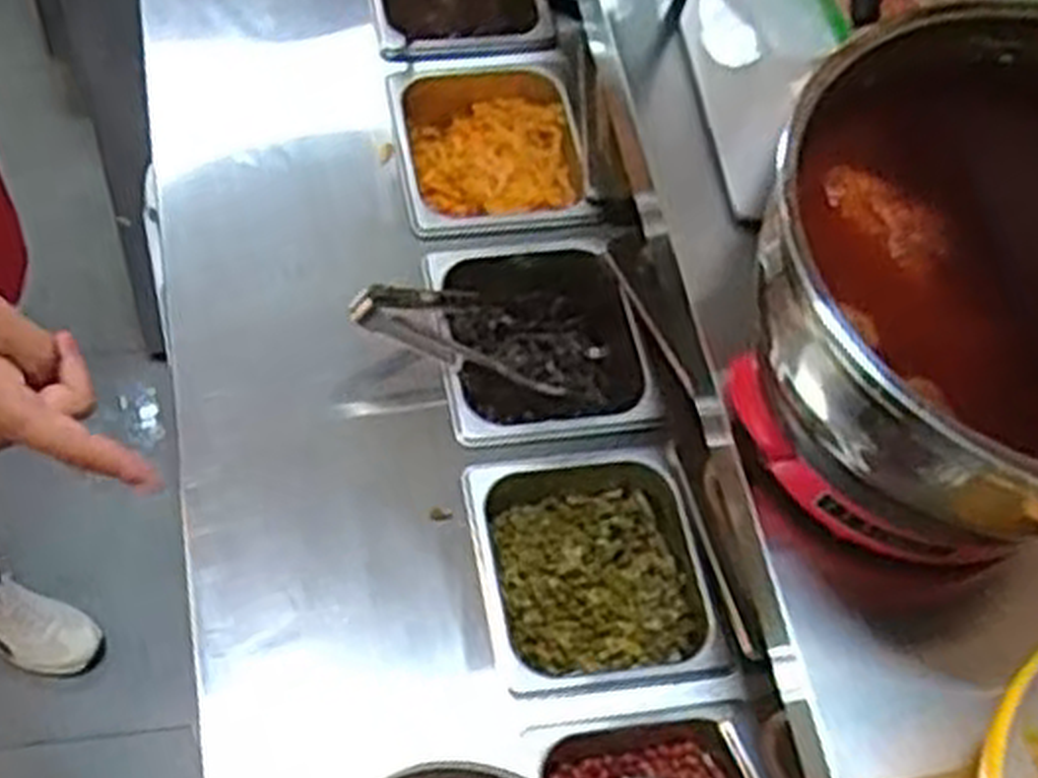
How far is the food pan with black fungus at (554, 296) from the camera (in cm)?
90.1
